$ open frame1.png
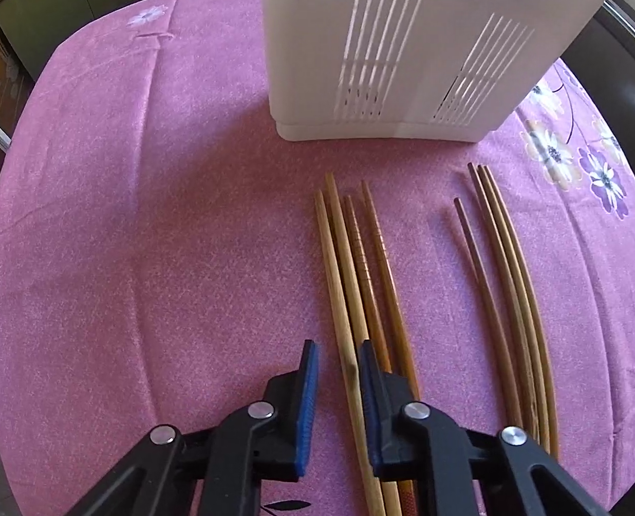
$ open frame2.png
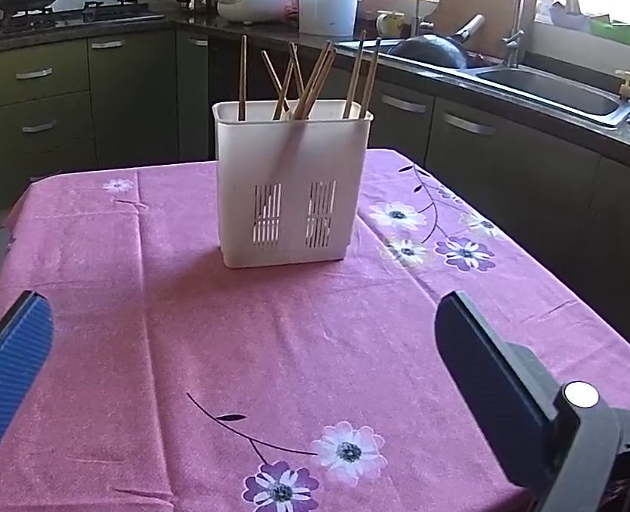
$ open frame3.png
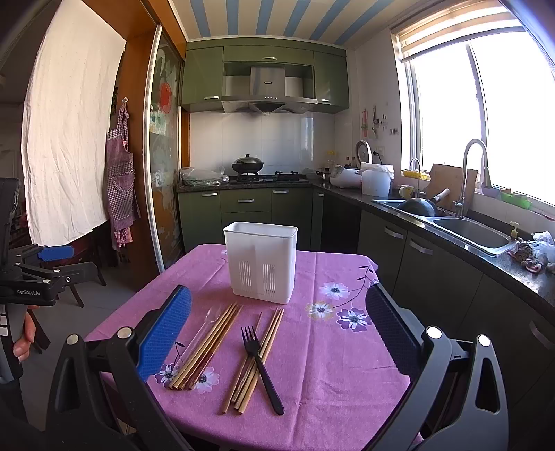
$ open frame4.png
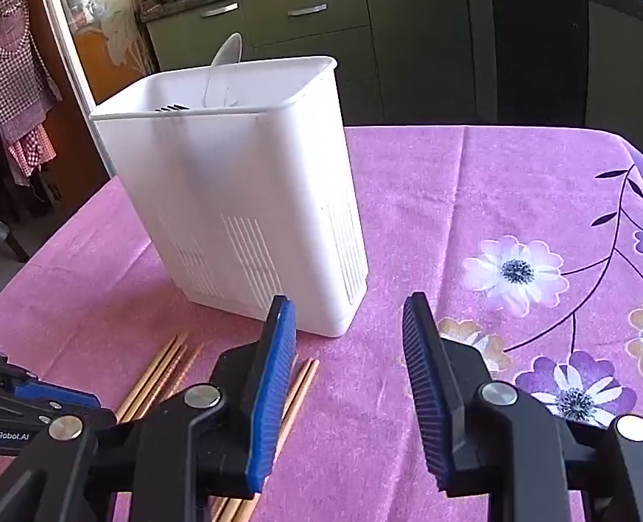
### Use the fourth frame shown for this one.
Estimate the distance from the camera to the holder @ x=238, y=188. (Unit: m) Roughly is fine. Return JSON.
{"estimate_m": 0.22}

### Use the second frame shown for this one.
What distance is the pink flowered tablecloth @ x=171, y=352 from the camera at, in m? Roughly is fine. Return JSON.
{"estimate_m": 0.37}

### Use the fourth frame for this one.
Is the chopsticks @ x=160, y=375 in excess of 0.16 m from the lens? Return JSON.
{"estimate": true}

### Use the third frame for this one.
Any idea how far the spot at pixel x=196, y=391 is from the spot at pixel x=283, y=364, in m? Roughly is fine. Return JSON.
{"estimate_m": 0.14}

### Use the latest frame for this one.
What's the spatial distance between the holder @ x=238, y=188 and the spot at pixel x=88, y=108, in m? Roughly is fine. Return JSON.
{"estimate_m": 1.23}

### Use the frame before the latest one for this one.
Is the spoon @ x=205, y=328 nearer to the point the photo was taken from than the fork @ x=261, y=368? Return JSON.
{"estimate": false}

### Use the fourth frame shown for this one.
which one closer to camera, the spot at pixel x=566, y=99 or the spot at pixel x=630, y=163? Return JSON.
{"estimate": "spot at pixel x=630, y=163"}

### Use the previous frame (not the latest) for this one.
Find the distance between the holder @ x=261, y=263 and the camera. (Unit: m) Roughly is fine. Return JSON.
{"estimate_m": 0.42}

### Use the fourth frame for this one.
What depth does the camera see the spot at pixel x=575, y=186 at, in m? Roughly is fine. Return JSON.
{"estimate_m": 0.34}

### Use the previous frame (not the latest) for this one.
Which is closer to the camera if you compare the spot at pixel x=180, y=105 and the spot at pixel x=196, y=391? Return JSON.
{"estimate": "spot at pixel x=196, y=391"}

